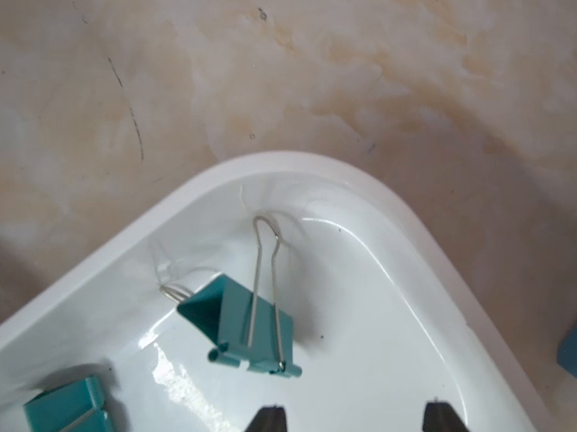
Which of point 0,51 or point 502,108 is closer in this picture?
point 502,108

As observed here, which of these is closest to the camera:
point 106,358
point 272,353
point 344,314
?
point 272,353

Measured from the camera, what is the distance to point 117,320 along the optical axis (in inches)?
6.68

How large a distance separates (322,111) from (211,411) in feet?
0.455

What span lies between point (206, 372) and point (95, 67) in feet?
0.472

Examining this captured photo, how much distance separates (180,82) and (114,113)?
3.5 centimetres

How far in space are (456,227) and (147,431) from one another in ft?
0.550

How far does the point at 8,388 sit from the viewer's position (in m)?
0.159

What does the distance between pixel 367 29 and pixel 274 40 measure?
43 mm

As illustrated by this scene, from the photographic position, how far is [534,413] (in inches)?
3.50

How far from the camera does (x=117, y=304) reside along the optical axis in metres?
0.153

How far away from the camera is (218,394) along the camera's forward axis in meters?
0.174

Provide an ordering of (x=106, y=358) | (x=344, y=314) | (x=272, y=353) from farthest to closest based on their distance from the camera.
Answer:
(x=106, y=358) → (x=344, y=314) → (x=272, y=353)

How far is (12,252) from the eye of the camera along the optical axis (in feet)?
0.654

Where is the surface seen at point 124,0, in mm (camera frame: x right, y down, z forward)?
(-75, -95, 190)

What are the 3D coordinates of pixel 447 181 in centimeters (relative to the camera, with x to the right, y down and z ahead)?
(7.3, -1.5, 15.7)

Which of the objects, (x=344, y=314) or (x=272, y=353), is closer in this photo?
(x=272, y=353)

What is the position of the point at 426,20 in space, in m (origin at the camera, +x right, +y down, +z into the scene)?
(0.064, -0.083, 0.161)

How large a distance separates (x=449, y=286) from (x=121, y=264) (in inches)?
3.84

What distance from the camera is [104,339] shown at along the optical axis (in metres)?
0.178

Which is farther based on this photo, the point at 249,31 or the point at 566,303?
the point at 249,31

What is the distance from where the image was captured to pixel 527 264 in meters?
0.149

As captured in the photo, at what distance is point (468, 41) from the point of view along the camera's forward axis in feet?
0.514
